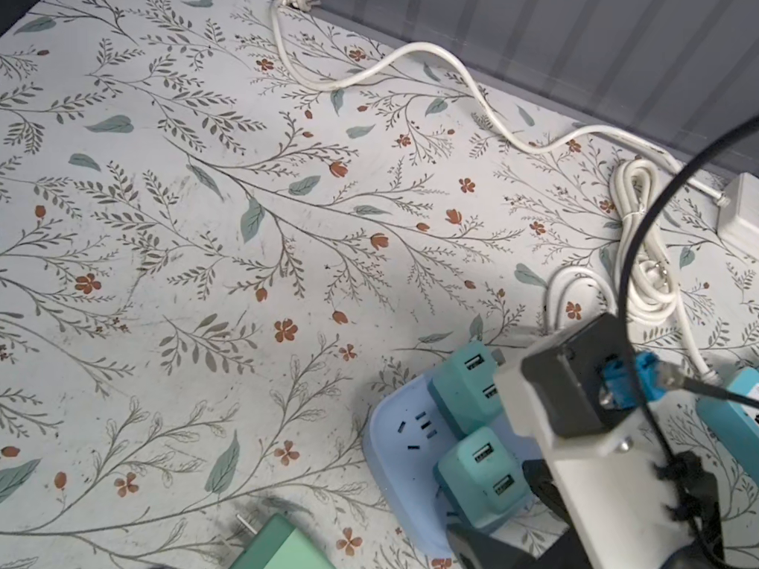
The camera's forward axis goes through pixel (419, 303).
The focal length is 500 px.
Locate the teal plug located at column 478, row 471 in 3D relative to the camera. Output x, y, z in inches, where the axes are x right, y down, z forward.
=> (1.2, 3.1, 10.3)
